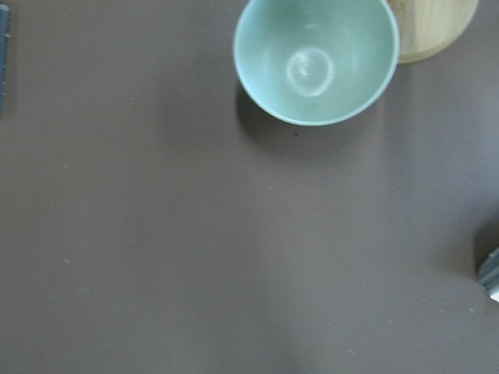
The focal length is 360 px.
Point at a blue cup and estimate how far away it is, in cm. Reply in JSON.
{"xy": [316, 60], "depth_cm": 32.7}
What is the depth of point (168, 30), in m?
0.363
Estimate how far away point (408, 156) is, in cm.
34.6
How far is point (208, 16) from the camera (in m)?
0.361
